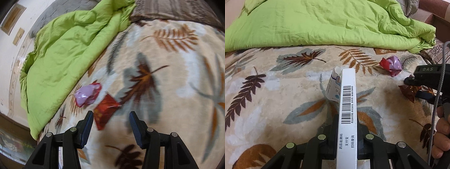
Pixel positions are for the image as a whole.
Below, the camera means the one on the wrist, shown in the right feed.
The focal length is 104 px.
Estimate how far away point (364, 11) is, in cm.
39.0
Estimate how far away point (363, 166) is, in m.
0.103
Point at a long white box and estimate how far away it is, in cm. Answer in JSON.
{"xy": [347, 129], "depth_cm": 7.2}
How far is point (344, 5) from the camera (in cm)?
36.0
